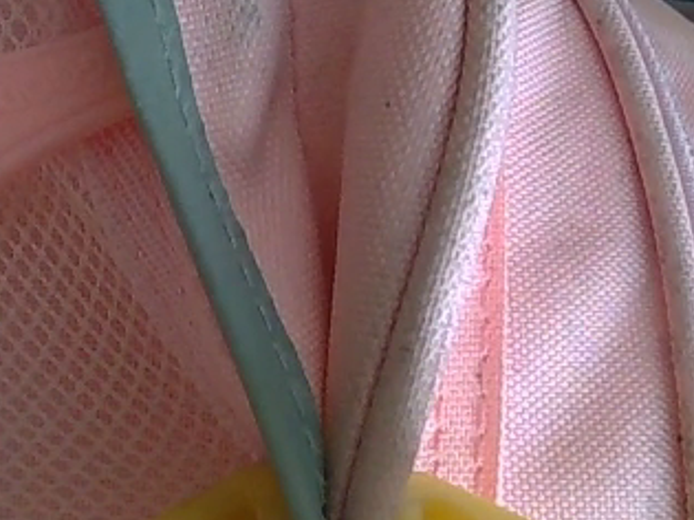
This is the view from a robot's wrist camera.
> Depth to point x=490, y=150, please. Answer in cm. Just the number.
8.4
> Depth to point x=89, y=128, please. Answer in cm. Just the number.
10.1
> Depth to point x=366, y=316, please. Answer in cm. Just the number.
8.3
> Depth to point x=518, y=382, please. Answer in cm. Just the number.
11.1
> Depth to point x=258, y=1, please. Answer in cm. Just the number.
9.9
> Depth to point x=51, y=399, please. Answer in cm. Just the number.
10.8
